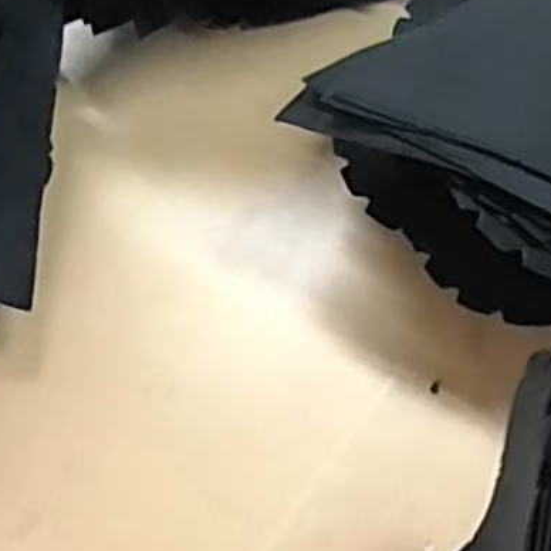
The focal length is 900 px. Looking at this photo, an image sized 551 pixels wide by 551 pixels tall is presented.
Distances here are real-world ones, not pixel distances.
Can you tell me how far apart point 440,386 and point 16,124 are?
0.305 m

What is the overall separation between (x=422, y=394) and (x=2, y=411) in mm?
247

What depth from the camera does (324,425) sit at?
1.718 ft

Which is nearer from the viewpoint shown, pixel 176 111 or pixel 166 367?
pixel 166 367

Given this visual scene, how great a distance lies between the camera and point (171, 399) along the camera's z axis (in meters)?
0.547

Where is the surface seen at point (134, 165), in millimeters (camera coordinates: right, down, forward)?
(-101, -79, 652)

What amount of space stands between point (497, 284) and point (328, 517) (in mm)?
160

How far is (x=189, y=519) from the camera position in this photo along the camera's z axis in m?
0.509

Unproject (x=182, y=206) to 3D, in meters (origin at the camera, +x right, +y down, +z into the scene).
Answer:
(-0.063, -0.048, 0.624)

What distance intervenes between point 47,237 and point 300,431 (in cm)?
22.1

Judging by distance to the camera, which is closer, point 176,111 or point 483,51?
point 483,51

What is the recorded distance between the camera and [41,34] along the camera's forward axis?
0.572 meters

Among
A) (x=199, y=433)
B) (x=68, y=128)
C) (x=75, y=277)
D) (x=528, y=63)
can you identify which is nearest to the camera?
(x=528, y=63)

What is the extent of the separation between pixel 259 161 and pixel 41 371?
0.677 feet

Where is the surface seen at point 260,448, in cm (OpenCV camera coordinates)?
(-0.8, 9.6, 52.1)

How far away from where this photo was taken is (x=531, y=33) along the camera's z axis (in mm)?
489

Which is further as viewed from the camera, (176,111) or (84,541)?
(176,111)

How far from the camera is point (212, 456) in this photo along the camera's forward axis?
1.717 ft

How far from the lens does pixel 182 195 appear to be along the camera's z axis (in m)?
0.631

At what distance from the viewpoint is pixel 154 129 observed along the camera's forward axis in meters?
0.670

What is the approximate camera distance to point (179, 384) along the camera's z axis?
21.73 inches

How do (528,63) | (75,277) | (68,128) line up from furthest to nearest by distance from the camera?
(68,128)
(75,277)
(528,63)

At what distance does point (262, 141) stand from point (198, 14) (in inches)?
4.34
